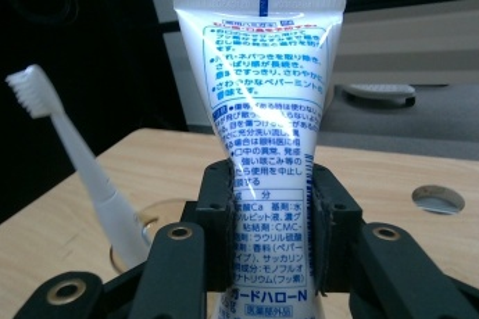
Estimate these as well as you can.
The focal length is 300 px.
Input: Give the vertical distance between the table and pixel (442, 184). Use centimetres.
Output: 0.0 cm
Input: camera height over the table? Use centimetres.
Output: 25.2 cm
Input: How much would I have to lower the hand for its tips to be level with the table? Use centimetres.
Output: 18.4 cm
